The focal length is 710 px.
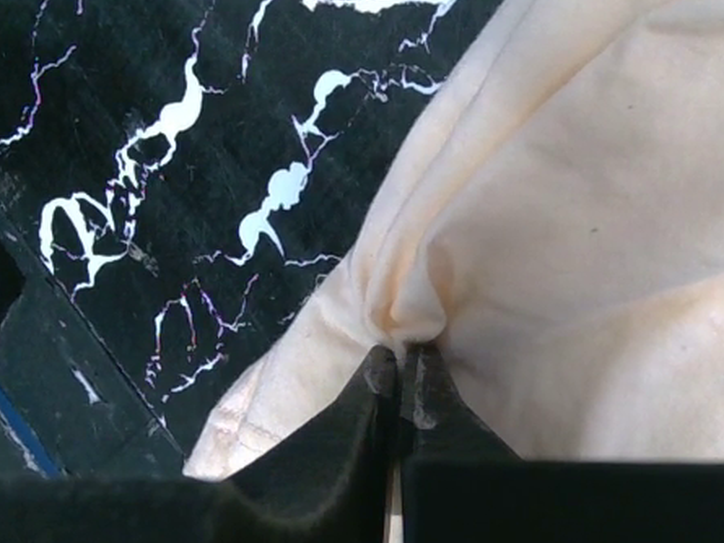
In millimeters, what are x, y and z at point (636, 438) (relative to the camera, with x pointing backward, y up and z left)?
(-124, -31, -50)

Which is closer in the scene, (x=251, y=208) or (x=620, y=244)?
(x=620, y=244)

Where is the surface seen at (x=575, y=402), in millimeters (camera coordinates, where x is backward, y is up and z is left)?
(-132, -25, -41)

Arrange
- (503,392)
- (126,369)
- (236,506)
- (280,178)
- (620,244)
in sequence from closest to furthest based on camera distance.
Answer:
(236,506)
(620,244)
(503,392)
(280,178)
(126,369)

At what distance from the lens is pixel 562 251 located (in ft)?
0.412

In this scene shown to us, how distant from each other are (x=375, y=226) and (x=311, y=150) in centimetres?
2.8

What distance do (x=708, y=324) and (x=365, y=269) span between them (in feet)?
0.216

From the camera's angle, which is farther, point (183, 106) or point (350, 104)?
point (183, 106)

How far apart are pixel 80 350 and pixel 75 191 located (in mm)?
54

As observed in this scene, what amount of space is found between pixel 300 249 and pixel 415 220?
0.137 feet

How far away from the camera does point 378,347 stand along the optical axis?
0.463 feet

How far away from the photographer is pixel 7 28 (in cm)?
20.2

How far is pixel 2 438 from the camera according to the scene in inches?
10.62

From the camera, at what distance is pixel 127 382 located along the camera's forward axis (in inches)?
8.78

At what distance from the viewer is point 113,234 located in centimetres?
20.4

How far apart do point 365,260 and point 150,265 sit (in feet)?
0.262

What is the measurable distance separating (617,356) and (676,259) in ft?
0.070

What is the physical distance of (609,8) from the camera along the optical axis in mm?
113

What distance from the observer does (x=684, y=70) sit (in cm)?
10.8

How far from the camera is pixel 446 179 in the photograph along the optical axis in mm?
132

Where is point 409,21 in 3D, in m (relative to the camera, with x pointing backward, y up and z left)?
(-0.137, 0.049, -0.009)

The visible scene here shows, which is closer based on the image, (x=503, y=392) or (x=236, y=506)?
(x=236, y=506)

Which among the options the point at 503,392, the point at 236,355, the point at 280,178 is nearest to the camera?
the point at 503,392
